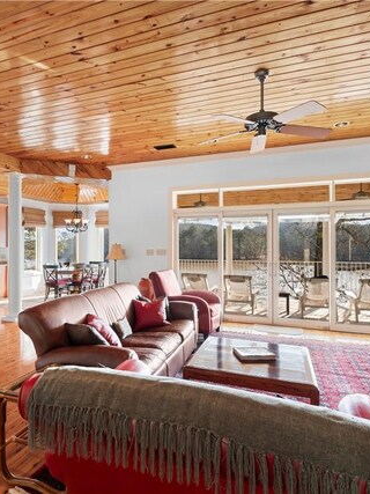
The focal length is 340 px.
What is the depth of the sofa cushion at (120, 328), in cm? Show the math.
Edges: (117, 319), (127, 336)
Real size ≈ 20.3 cm
Size in pixels = sqrt((127 - 117)^2 + (336 - 319)^2) = 20 px
Distance from the camera = focal length * real size / size in pixels = 340 * 20.3 / 20 = 345.1 cm
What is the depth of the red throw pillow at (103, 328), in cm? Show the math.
Edges: (86, 314), (121, 345)
Real size ≈ 38.9 cm
Size in pixels = sqrt((121 - 86)^2 + (345 - 314)^2) = 47 px
Distance from the camera = focal length * real size / size in pixels = 340 * 38.9 / 47 = 281.4 cm
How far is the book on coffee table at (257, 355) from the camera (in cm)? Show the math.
Edges: (234, 355), (276, 354)
Real size ≈ 35.6 cm
Size in pixels = sqrt((276 - 234)^2 + (355 - 354)^2) = 42 px
Distance from the camera = focal length * real size / size in pixels = 340 * 35.6 / 42 = 288.2 cm
